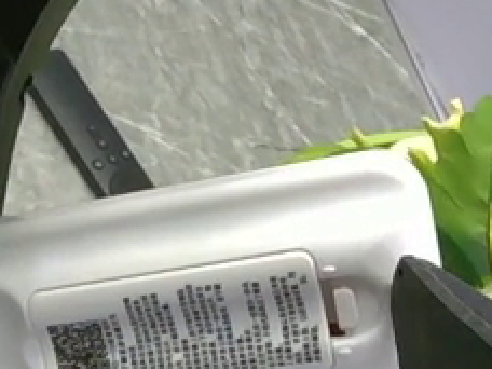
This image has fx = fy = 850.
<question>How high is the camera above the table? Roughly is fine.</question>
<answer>42 centimeters</answer>
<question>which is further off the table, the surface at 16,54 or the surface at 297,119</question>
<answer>The surface at 16,54</answer>
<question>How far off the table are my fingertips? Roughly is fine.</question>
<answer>31 centimeters</answer>
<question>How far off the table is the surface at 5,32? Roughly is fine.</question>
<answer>30 centimeters</answer>
